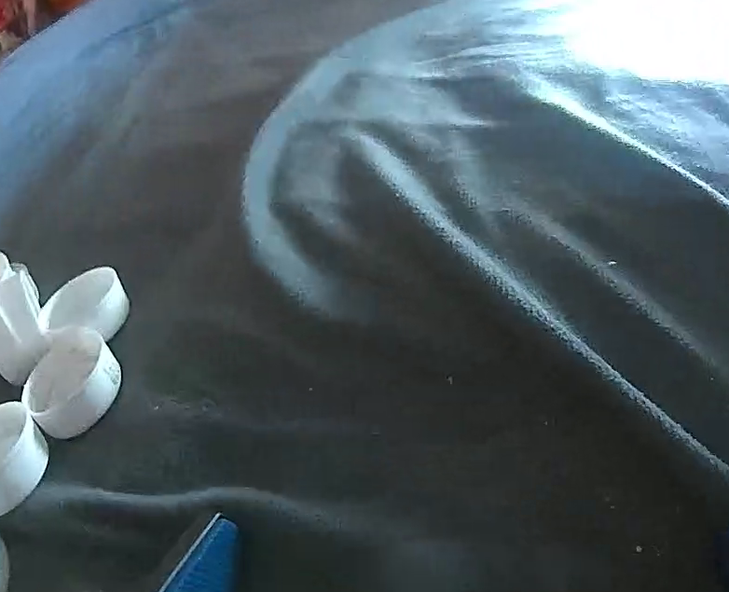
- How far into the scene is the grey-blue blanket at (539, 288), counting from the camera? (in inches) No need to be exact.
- 6 in
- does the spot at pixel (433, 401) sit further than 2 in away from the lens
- yes
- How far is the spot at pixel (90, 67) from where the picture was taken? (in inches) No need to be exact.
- 17 in
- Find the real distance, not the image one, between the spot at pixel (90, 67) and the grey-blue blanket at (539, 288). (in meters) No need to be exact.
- 0.44 m
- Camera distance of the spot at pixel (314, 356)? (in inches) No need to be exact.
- 6 in
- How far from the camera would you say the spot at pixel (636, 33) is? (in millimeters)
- 270 mm
